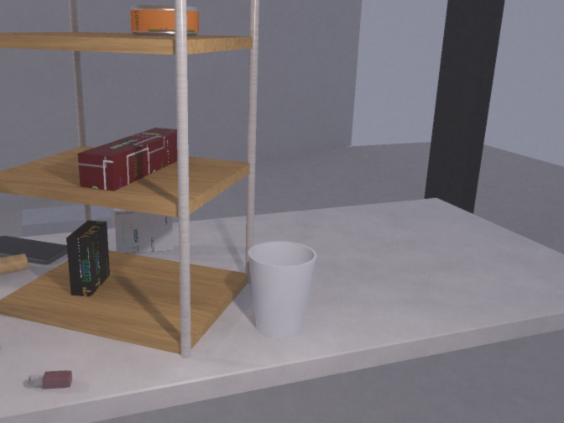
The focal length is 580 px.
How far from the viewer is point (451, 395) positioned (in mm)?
2018

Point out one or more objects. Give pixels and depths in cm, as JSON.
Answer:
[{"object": "cup", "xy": [280, 286], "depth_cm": 69.0}, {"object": "plug", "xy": [51, 379], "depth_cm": 59.7}, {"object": "box", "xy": [143, 232], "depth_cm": 95.9}]

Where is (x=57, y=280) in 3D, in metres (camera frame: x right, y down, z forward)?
(-0.325, 0.100, 0.818)

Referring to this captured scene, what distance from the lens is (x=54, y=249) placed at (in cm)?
94.3

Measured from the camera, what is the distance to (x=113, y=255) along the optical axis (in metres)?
0.915

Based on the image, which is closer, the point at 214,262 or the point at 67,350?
the point at 67,350

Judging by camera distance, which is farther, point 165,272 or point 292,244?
point 165,272

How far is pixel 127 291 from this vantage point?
0.795 m

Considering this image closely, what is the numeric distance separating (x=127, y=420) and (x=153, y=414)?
0.083 m

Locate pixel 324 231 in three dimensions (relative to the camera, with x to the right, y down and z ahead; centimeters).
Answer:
(8.0, 3.8, 110.7)

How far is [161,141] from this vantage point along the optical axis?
757 millimetres

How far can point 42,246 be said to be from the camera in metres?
0.955

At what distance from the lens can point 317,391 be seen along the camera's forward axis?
6.556 feet

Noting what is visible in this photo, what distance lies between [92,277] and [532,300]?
62.8 centimetres

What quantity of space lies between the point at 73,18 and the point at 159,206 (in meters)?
0.381

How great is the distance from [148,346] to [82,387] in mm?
100

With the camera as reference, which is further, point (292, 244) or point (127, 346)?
point (292, 244)

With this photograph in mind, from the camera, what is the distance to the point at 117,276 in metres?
0.841
